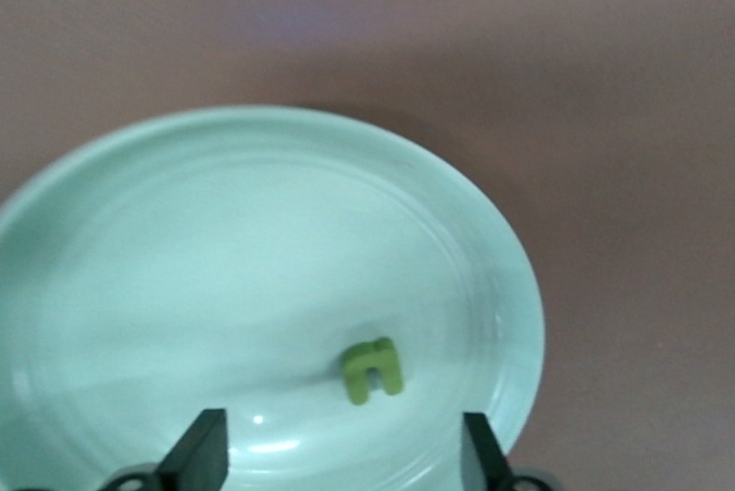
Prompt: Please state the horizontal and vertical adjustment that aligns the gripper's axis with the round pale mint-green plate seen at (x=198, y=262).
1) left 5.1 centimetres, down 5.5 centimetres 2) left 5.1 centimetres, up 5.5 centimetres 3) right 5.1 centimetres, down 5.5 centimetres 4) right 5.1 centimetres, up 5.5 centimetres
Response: 2

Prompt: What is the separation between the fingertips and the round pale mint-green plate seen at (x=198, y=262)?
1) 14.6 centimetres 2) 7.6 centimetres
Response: 2

